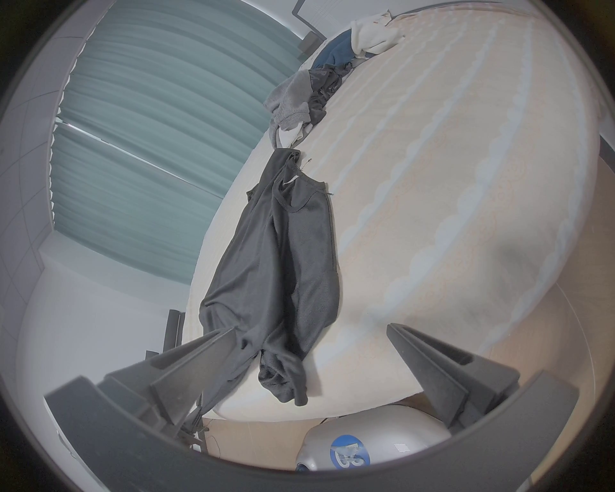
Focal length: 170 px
1. Which is the more distant of pixel [384, 277] and pixel [180, 162]?
Pixel [180, 162].
2. Compute the depth of pixel [179, 325] in camera coordinates.
179.2 cm.
3. how far is it pixel [296, 257] to pixel [385, 380]
16.0 cm.
